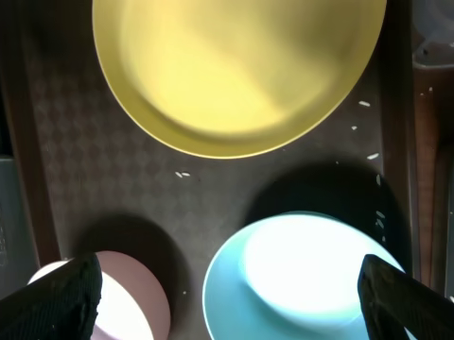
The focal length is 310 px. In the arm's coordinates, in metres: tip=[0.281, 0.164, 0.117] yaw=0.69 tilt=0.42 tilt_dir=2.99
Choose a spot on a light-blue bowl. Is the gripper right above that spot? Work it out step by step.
Light-blue bowl: pixel (244, 316)
Where the gripper would land: (277, 198)
Gap right in the picture ≈ -0.019 m
Gap up in the picture ≈ -0.083 m
Picture right, in the arm's axes = (cos(yaw), sin(yaw)) = (cos(0.69), sin(0.69)) = (0.771, 0.637)
Picture up, in the arm's axes = (-sin(yaw), cos(yaw)) = (-0.637, 0.771)
Move = gap right · picture right + gap up · picture up = -0.019 · (0.771, 0.637) + (-0.083) · (-0.637, 0.771) = (0.038, -0.076) m
New position = tip + move = (0.281, 0.164) + (0.038, -0.076) = (0.319, 0.088) m
Distance to move = √(0.038² + (-0.076)²) = 0.085 m
Lined up (within 0.02 m)? 0.085 ≥ 0.02, so no
